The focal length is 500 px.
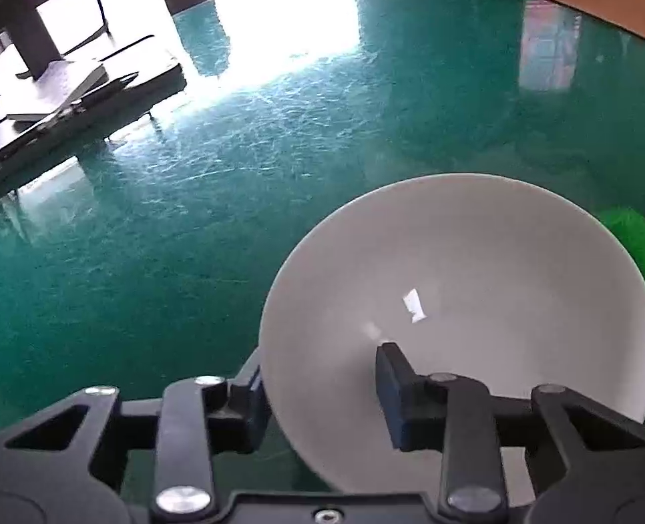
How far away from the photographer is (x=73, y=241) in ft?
0.901

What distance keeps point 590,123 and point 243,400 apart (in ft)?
0.833

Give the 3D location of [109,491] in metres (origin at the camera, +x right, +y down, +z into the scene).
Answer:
(-0.030, 0.032, 0.060)

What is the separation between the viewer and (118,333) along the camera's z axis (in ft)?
0.738

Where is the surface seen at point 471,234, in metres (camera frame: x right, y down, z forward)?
(0.046, -0.008, 0.149)

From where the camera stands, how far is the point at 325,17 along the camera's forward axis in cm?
40.5

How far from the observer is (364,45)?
35.7cm

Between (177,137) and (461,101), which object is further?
(177,137)

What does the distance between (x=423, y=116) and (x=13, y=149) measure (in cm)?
32.3

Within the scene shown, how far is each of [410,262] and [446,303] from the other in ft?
0.056

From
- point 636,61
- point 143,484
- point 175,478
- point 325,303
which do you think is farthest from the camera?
point 636,61

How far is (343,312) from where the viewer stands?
14.7cm

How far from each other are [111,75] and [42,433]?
1.293 ft

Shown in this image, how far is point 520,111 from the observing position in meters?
0.272

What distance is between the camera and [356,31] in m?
0.375

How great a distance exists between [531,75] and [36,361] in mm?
343

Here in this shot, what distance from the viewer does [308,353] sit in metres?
0.138

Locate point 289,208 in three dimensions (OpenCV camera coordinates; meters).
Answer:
(-0.017, -0.027, 0.255)

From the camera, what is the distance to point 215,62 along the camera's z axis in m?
0.388

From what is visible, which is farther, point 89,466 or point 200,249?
point 200,249

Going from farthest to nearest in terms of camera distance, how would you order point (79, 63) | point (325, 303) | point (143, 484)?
1. point (79, 63)
2. point (143, 484)
3. point (325, 303)

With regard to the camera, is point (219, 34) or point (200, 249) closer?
point (200, 249)
